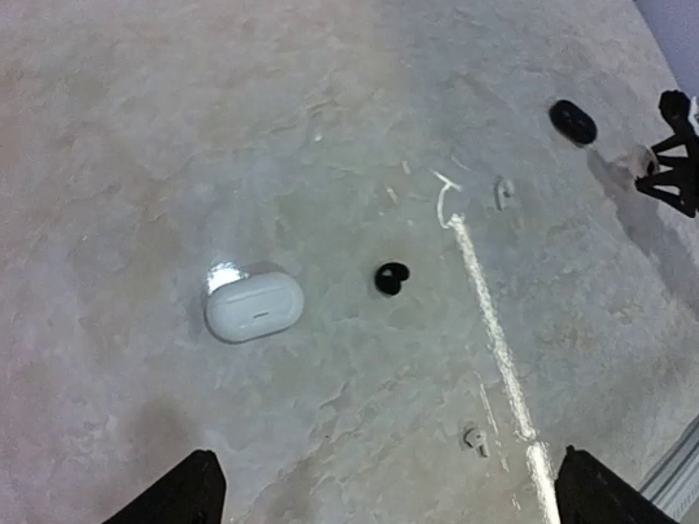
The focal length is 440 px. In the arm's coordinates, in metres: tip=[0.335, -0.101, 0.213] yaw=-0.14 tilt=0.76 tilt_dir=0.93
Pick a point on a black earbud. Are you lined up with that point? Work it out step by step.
Black earbud: at (389, 279)
Spot straight below the gripper: (256, 391)
Gap right in the image ≈ 0.097 m
Gap up in the image ≈ 0.085 m
Image right, in the arm's axes = (cos(yaw), sin(yaw)) = (cos(-0.14), sin(-0.14)) = (0.990, -0.140)
Image up, in the arm's axes = (-sin(yaw), cos(yaw)) = (0.140, 0.990)
Move = gap right × image right + gap up × image up = 0.097 × (0.990, -0.140) + 0.085 × (0.140, 0.990) = (0.108, 0.071) m
New position = tip + move = (0.335, -0.101) + (0.108, 0.071) = (0.443, -0.030) m
Distance to move = √(0.108² + 0.071²) = 0.129 m
Lined up (within 0.02 m)? 0.129 ≥ 0.02, so no
